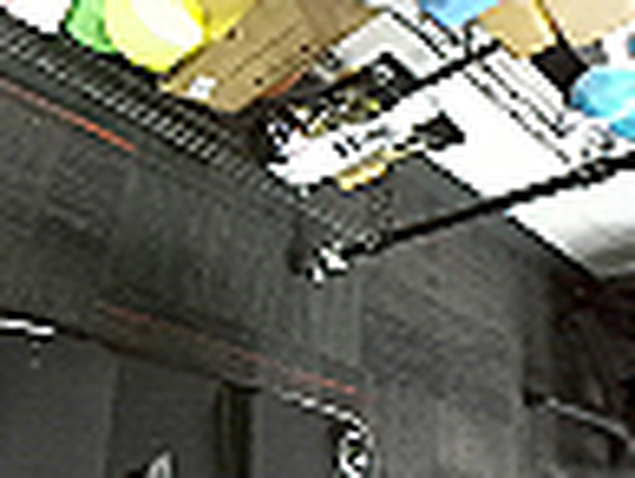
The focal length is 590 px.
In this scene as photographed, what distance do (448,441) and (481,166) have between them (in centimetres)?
71.8

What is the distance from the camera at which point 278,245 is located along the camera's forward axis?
1.239 meters

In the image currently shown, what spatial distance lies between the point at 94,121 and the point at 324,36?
45.5 centimetres

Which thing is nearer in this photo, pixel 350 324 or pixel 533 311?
pixel 350 324

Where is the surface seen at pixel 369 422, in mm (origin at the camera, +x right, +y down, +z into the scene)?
(109, 395, 1295)

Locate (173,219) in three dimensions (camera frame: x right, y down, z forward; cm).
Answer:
(-26.6, -3.6, 105.8)

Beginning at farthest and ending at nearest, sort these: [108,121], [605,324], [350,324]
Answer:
[605,324], [350,324], [108,121]

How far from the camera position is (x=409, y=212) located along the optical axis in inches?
63.89

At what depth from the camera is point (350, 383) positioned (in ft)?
4.215

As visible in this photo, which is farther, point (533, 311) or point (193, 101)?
point (533, 311)

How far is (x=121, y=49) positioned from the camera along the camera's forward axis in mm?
732

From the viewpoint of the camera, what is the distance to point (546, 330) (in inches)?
80.59

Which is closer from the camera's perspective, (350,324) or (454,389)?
(350,324)

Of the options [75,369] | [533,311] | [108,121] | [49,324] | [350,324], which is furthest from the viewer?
[533,311]

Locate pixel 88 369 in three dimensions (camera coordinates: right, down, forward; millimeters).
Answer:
(-240, 138, 592)

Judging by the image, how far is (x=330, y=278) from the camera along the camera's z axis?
1.327 meters

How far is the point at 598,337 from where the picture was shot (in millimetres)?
2244

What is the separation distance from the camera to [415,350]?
4.879ft

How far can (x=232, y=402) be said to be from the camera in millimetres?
749

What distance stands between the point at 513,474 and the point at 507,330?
409 millimetres

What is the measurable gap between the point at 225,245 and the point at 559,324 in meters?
1.444

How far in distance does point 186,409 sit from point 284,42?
1.591ft

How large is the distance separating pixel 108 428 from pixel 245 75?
1.658ft
